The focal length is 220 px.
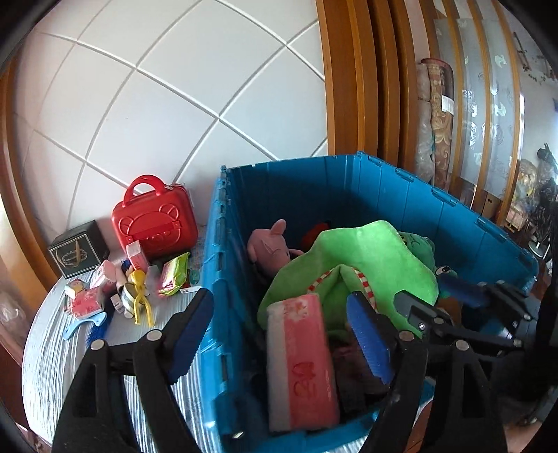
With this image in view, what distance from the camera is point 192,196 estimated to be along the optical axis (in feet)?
2.640

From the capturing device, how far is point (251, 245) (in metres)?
0.398

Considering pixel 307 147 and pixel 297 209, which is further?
pixel 307 147

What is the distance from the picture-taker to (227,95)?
651 mm

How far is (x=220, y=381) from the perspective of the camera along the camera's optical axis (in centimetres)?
9.9

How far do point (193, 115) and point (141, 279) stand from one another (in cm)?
58.9

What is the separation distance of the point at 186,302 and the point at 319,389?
49.9cm

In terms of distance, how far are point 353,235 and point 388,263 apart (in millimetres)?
61

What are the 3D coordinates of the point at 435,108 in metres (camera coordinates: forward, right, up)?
(0.768, 0.847, 0.686)

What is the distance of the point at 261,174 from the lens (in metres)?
0.544

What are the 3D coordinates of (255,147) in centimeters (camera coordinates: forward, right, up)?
(79.0, -9.0, 34.7)

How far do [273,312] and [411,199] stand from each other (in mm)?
370

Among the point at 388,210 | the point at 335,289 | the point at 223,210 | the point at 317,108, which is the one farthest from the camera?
the point at 317,108

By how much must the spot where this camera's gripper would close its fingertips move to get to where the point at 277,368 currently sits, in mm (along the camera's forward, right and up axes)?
(7, 0, -64)

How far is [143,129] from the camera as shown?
607mm

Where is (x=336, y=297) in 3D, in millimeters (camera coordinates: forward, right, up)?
(223, 64, -68)

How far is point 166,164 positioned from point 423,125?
1.215 m

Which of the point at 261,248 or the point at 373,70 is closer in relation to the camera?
the point at 261,248

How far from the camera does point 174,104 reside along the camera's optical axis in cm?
60.4

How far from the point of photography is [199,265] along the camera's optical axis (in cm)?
63.1

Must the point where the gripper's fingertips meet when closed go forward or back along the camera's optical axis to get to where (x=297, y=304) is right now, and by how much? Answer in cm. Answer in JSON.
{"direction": "forward", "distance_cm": 4.3}

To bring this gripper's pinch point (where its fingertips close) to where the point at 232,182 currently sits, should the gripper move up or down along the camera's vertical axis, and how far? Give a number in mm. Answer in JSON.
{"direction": "up", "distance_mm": 161}

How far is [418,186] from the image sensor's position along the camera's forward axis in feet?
1.153

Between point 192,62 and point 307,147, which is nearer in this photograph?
point 192,62

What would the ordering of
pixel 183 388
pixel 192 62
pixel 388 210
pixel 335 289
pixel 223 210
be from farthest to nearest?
pixel 192 62 > pixel 388 210 > pixel 183 388 > pixel 223 210 > pixel 335 289

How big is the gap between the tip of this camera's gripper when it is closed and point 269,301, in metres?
0.143

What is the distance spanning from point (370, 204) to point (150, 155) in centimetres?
77.1
